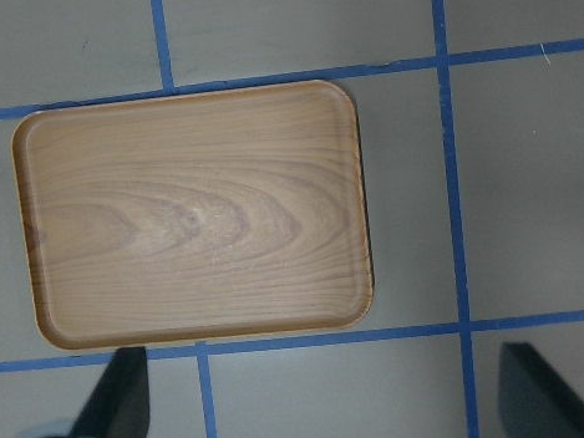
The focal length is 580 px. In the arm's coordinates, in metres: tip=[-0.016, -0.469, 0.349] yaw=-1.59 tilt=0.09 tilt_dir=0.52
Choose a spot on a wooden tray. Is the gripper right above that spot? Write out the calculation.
Wooden tray: at (194, 215)
Spot straight below the gripper: (309, 200)
Offset right in the image ≈ -0.105 m
Offset up in the image ≈ -0.014 m
Image right, in the arm's axes = (cos(yaw), sin(yaw)) = (cos(-1.59), sin(-1.59)) = (-0.019, -1.000)
Image up, in the arm's axes = (-sin(yaw), cos(yaw)) = (1.000, -0.019)
Move = offset right * image right + offset up * image up = -0.105 * (-0.019, -1.000) + (-0.014) * (1.000, -0.019) = (-0.012, 0.105) m
New position = tip + move = (-0.016, -0.469) + (-0.012, 0.105) = (-0.028, -0.364) m
Distance to move = sqrt((-0.012)^2 + 0.105^2) = 0.106 m
Lined up (within 0.02 m)? 0.106 >= 0.02, so no
